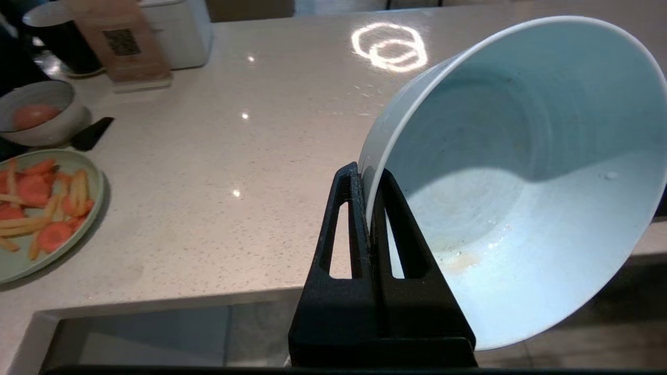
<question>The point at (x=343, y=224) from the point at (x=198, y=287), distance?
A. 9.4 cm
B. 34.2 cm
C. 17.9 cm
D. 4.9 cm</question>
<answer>C</answer>
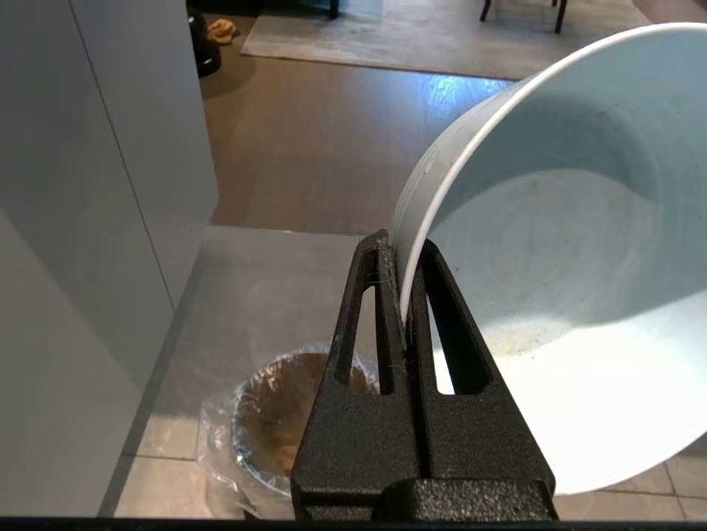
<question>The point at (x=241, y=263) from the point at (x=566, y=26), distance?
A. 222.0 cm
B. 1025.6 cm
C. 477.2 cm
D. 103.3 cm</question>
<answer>A</answer>
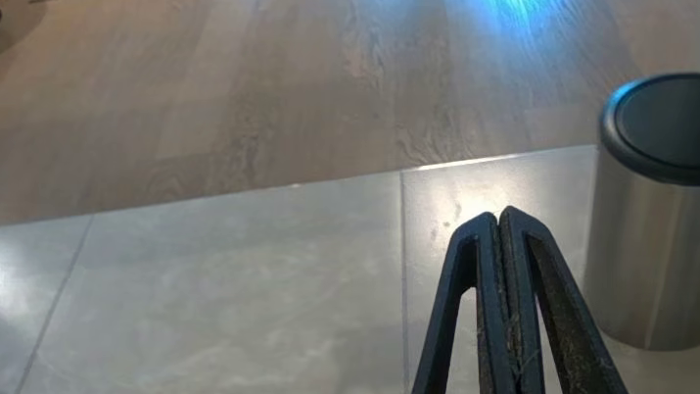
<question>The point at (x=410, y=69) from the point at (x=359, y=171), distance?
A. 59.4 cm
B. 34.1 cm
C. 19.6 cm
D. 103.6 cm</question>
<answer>B</answer>
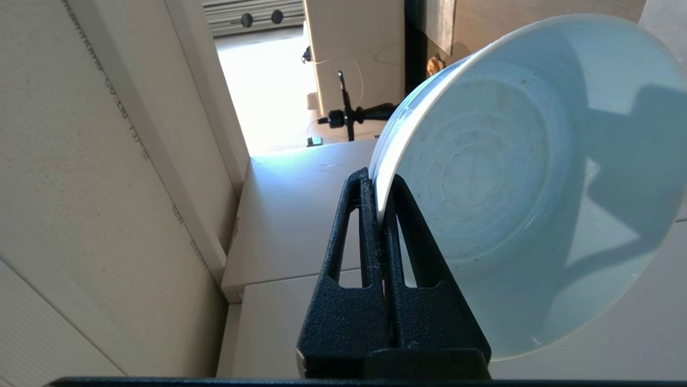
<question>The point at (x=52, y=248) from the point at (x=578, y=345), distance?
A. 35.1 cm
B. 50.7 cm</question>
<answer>B</answer>
